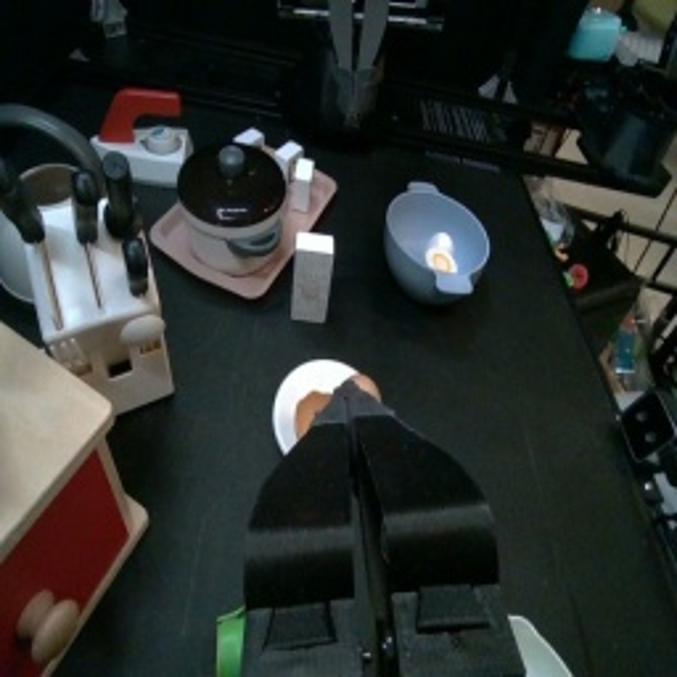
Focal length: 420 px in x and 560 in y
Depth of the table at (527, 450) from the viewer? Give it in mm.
380
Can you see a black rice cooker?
yes
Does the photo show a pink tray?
yes
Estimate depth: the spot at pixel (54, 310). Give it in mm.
245
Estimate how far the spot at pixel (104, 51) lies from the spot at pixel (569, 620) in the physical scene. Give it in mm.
819
